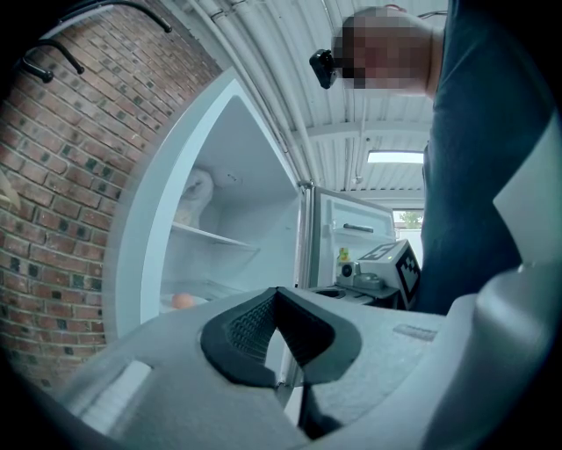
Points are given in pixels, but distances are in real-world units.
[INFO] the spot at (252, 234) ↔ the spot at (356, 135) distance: 2067 mm
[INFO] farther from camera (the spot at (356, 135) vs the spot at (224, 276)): the spot at (356, 135)
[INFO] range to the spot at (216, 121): 222 mm
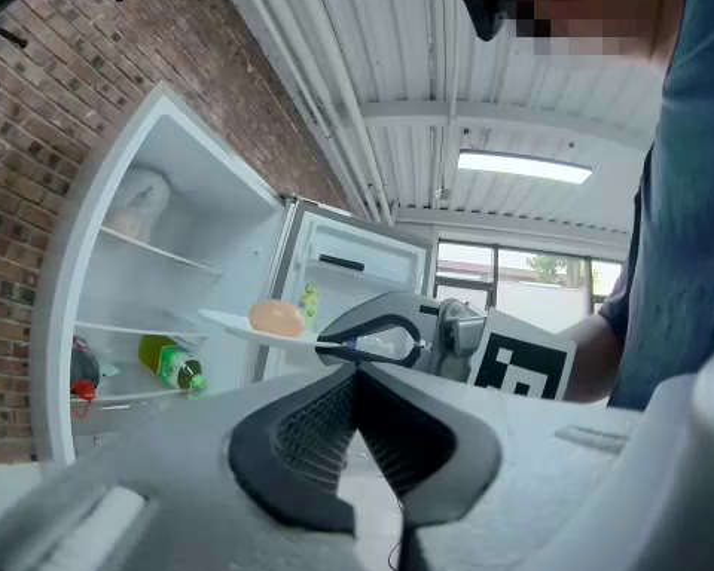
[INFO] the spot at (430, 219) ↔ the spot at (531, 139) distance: 1925 mm
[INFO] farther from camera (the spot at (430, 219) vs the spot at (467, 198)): the spot at (430, 219)
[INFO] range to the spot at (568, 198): 2331 mm
